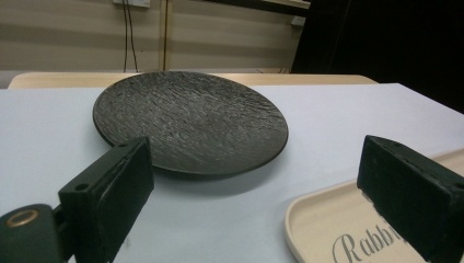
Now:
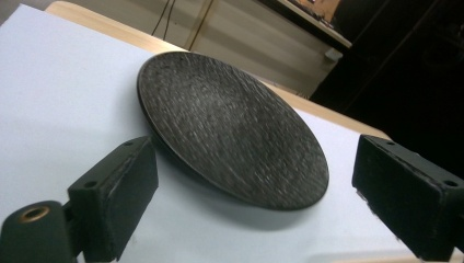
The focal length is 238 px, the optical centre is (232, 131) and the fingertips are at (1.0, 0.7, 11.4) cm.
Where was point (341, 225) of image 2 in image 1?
[314, 169]
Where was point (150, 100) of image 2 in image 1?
[107, 126]
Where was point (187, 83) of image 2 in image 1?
[143, 101]
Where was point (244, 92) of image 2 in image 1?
[199, 89]
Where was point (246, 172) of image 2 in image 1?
[207, 153]
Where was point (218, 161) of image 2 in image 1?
[179, 153]
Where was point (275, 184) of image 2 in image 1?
[235, 154]
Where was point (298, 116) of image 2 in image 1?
[255, 92]
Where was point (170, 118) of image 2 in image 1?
[130, 133]
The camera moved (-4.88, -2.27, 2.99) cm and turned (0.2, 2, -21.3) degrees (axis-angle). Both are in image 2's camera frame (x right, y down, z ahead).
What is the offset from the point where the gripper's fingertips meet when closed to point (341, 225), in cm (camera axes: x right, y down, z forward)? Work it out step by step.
Same point in image 1: (314, 169)
Lens distortion: small
Corrected for the turn = (314, 169) rotated by (-0.2, -2, 21.3) degrees = (286, 195)
Parallax in x = 286 − 341 = -55 px
Pixels from centre = 286 − 232 = 54 px
Depth = (focal length × move right − pixels from centre × move ahead) ÷ parallax = (238 × (-4.88) − 54 × 2.99) ÷ (-55) = (-1161.44 − 161.46) ÷ (-55) = -1322.9 ÷ (-55) = 24.1 cm
Right of the camera ≈ 11.2 cm
Down from the camera ≈ 9.5 cm
From the fingertips = (right, down, depth) − fingertips = (11.2, 9.5, 24.1) − (1.0, 0.7, 11.4) = (10.2, 8.8, 12.7) cm
Between the fingers? no
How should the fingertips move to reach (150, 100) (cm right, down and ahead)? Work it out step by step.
Same point in image 1: (107, 126)
Lens distortion: small
Corrected for the turn = (107, 126) rotated by (-0.2, -2, 21.3) degrees = (107, 79)
Parallax in x = 107 − 150 = -43 px
Pixels from centre = 107 − 232 = -125 px
Depth = (focal length × move right − pixels from centre × move ahead) ÷ parallax = (238 × (-4.88) − (-125) × 2.99) ÷ (-43) = (-1161.44 − (-373.75)) ÷ (-43) = -787.69 ÷ (-43) = 18.3 cm
Right of the camera = (x − centre x) × depth ÷ focal length = (150 − 232) × 18.3 ÷ 238 = -6.3 cm
Down from the camera = (y − centre y) × depth ÷ focal length = (100 − 131) × 18.3 ÷ 238 = -2.4 cm
From the fingertips = (right, down, depth) − fingertips = (-6.3, -2.4, 18.3) − (1.0, 0.7, 11.4) = (-7.3, -3.1, 6.9) cm
Between the fingers? no
